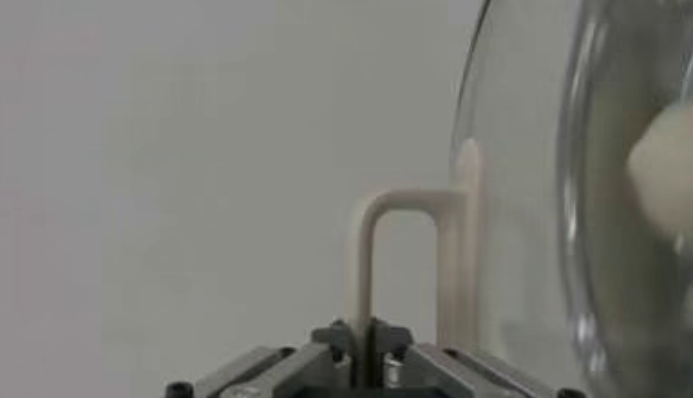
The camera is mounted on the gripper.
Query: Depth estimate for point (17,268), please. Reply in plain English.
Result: In camera coordinates, point (17,268) has a depth of 49.8 centimetres.
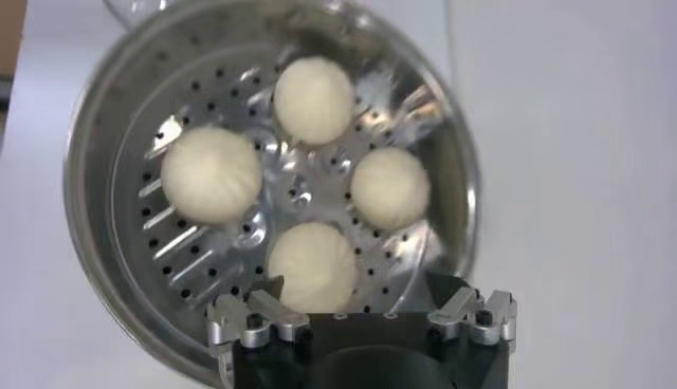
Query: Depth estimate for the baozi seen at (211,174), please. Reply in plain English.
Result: In camera coordinates, the baozi seen at (211,174) has a depth of 25.6 centimetres.
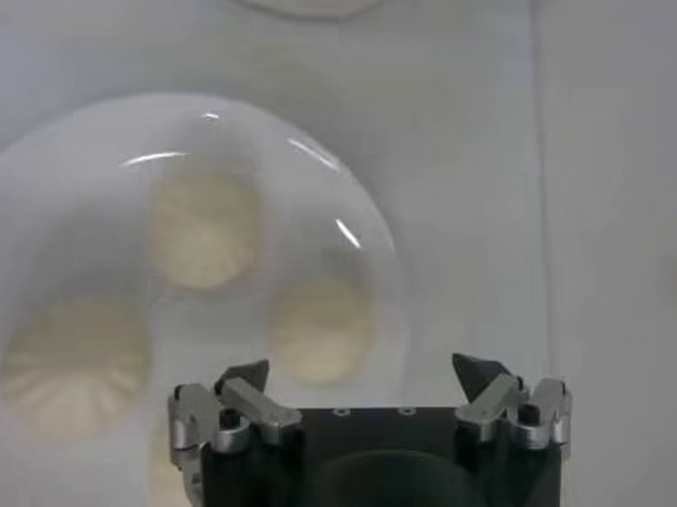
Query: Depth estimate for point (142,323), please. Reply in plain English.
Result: In camera coordinates, point (142,323) has a depth of 30.0 centimetres.
